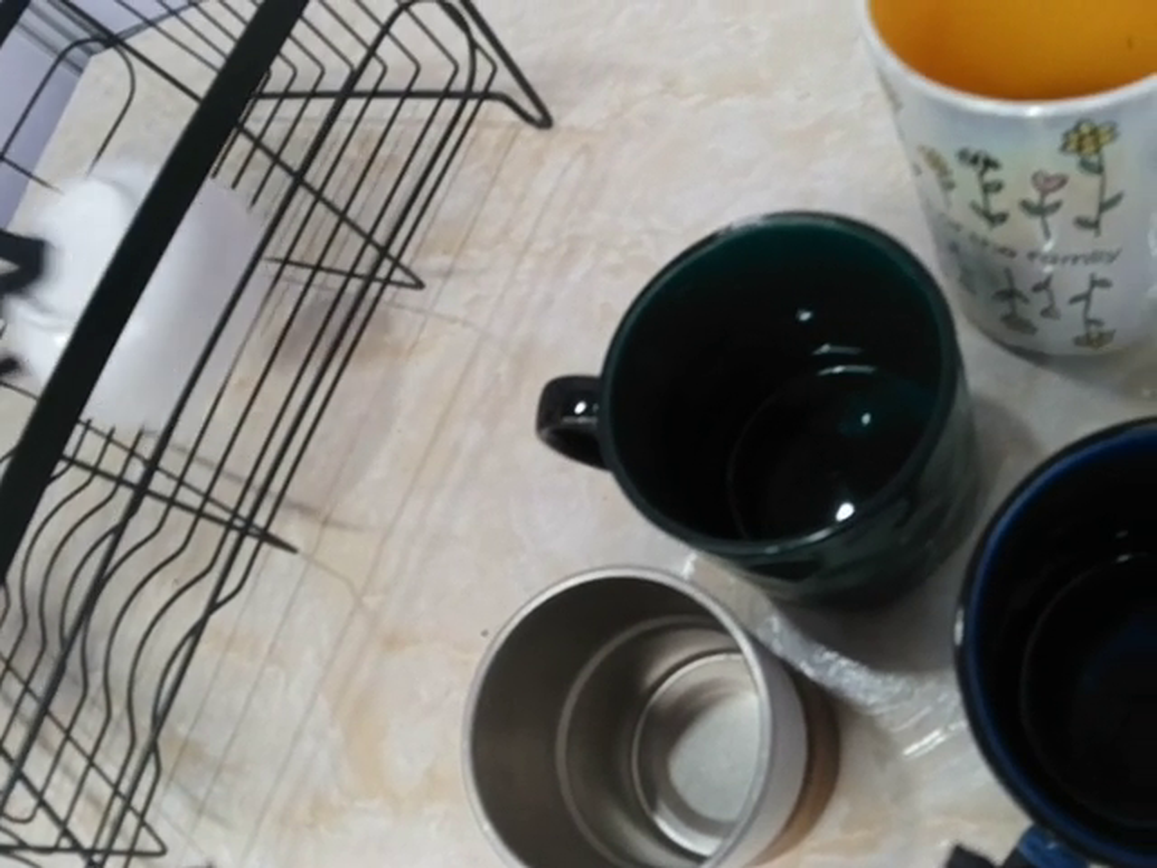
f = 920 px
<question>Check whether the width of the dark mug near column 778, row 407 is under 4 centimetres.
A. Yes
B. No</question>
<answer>B</answer>
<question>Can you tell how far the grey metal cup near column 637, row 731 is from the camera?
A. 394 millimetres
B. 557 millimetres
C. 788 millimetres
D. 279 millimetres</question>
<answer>D</answer>
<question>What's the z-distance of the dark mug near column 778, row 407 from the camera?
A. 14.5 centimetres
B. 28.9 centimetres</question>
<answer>B</answer>
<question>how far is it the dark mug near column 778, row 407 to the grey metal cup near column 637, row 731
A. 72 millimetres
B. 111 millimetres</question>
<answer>B</answer>
